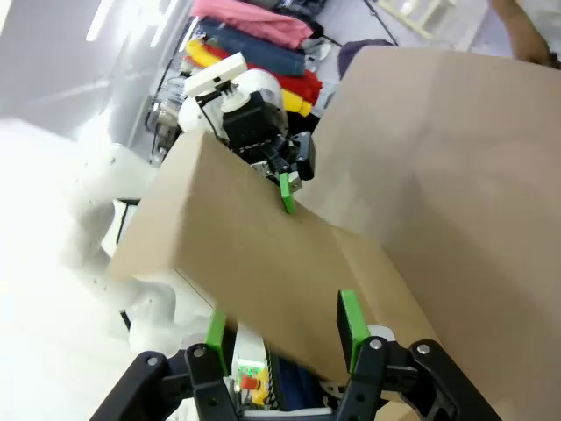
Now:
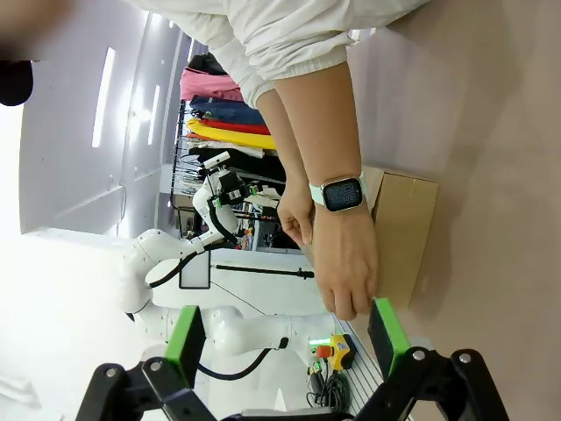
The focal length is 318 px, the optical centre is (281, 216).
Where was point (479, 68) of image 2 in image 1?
out of view
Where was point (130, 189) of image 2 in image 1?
[117, 87]
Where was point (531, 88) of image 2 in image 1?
out of view
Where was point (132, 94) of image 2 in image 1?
out of view
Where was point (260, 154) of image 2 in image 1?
hidden
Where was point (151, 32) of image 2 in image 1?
out of view
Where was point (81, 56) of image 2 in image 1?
out of view
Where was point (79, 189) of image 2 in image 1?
[60, 80]
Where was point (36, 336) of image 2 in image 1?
out of view
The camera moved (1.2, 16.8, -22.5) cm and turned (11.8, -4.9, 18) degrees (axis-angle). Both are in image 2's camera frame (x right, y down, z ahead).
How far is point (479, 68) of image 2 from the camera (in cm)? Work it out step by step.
Match in image 1: out of view, so can't triangulate
Estimated depth ≈ 29.5 cm
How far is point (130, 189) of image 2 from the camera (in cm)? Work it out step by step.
Match in image 1: (117, 87)
Lens distortion: too large to triangulate
Estimated depth ≈ 440.6 cm
